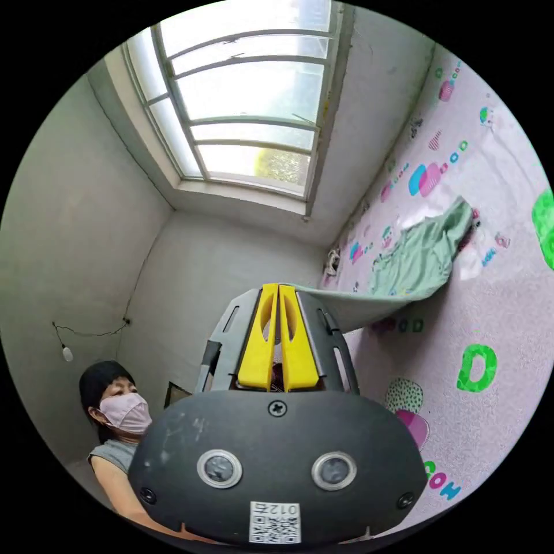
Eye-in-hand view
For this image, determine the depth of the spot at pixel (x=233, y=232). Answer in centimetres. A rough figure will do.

242

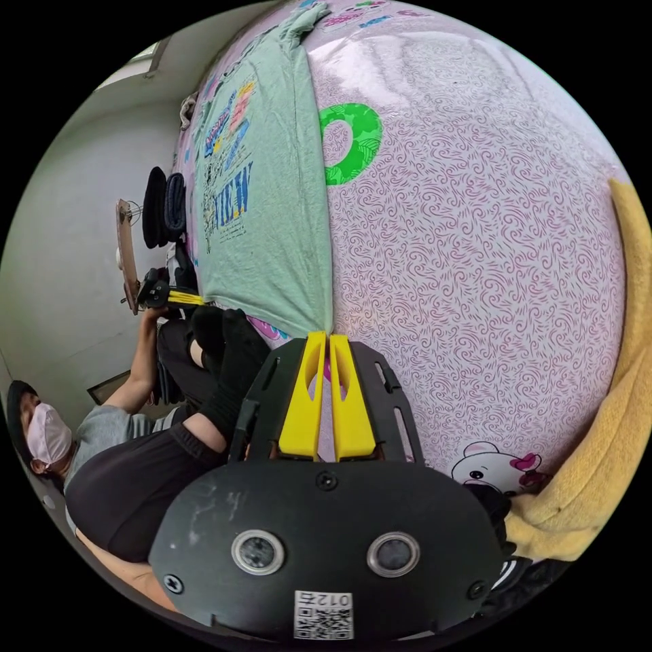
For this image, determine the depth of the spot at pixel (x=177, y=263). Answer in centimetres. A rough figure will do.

97

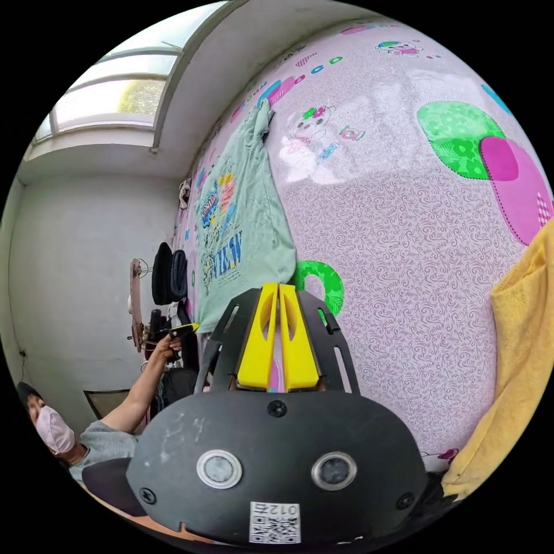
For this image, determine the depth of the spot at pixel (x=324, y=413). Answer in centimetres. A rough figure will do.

4

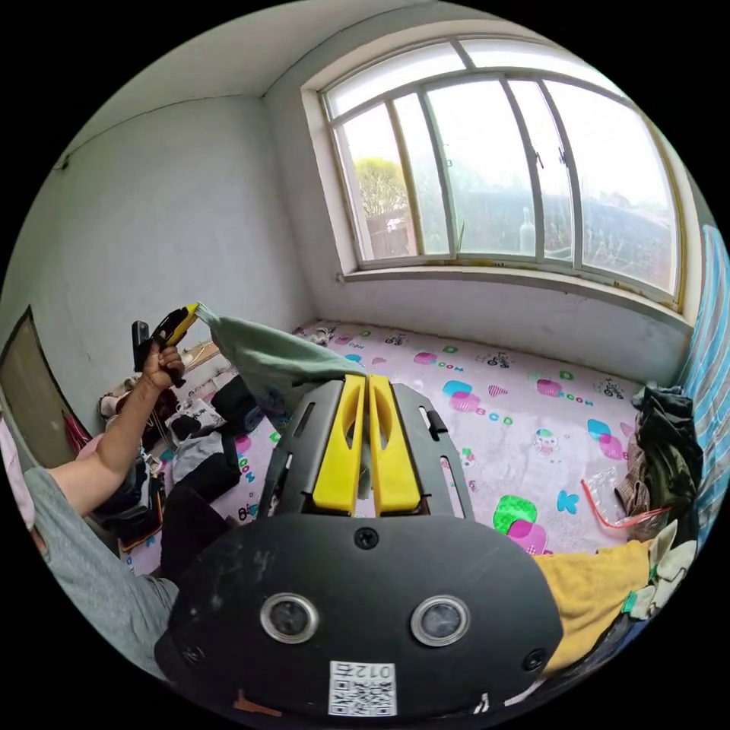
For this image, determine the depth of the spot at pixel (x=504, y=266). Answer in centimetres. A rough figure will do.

115

